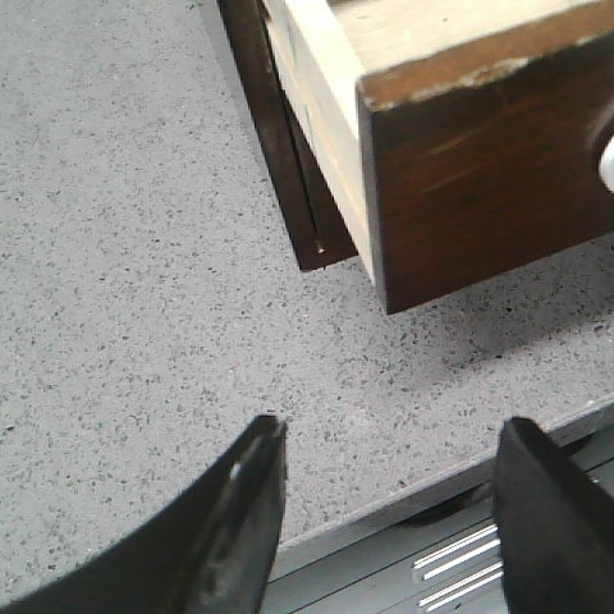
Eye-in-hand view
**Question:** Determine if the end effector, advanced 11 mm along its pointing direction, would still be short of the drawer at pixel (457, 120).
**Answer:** Yes

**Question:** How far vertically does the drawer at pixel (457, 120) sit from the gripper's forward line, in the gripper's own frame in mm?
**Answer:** 58 mm up

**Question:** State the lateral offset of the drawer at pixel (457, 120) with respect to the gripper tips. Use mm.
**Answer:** 13 mm right

